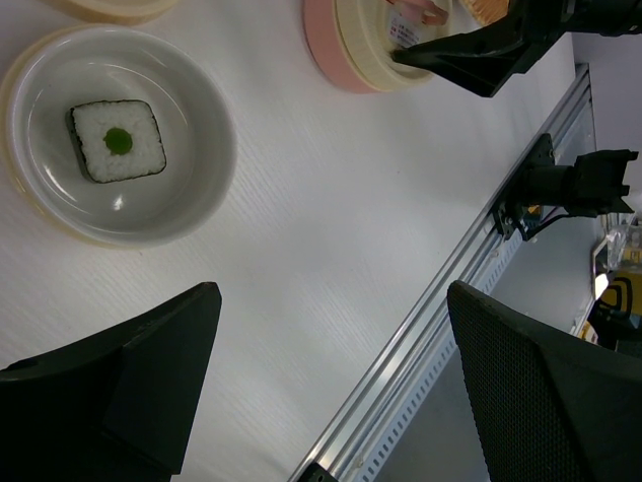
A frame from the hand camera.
Does the lunch box @ [321, 43] sit beyond the 5 in mark from the camera? Write 1 for yes and 0 for no. Answer: 1
From the camera, how far is pixel [131, 225]? Answer: 9.3 in.
What is the depth separation between pixel [68, 275] and pixel [460, 239], the farther of the two? Answer: 11.5 in.
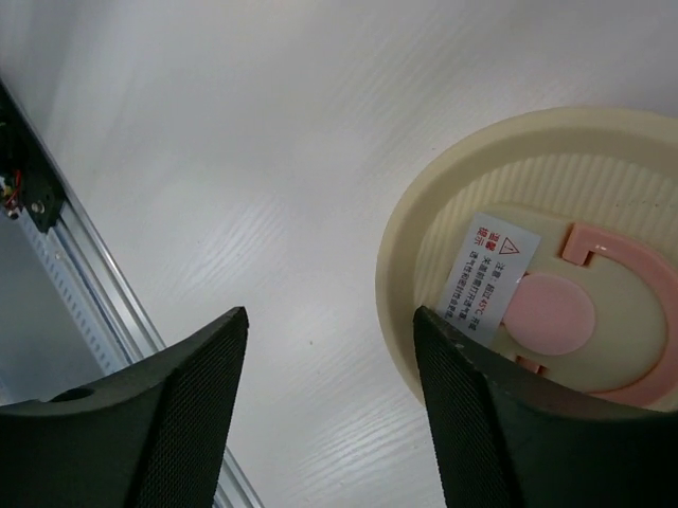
Does pixel [400, 483] sit beyond the 20 in mark from the camera? Write 1 for yes and 0 for no. Answer: 0
From the camera, how far is the aluminium rail @ [64, 265]? Answer: 17.6 in.
